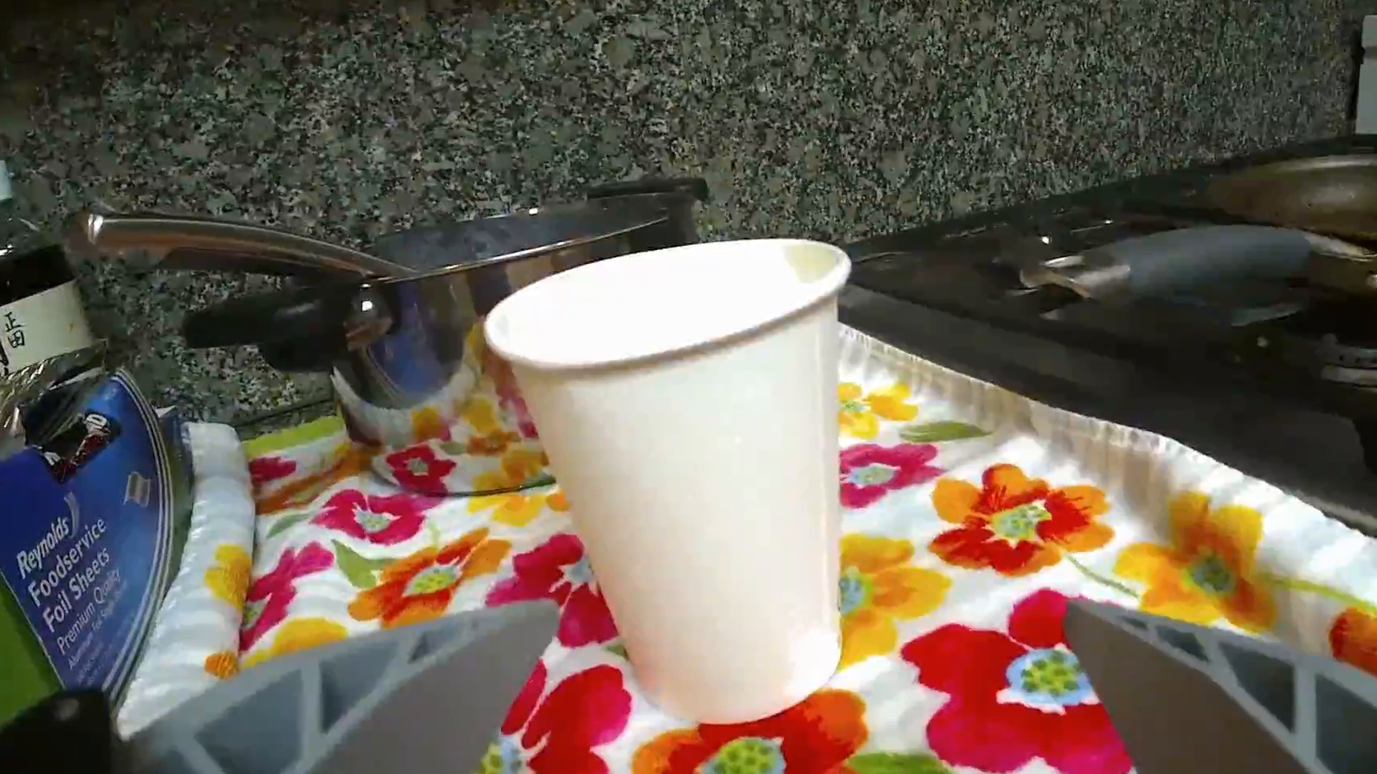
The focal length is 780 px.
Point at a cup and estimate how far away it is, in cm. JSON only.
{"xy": [676, 373], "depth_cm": 14.7}
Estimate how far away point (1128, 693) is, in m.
0.093
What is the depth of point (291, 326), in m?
0.261
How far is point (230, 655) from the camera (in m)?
0.225
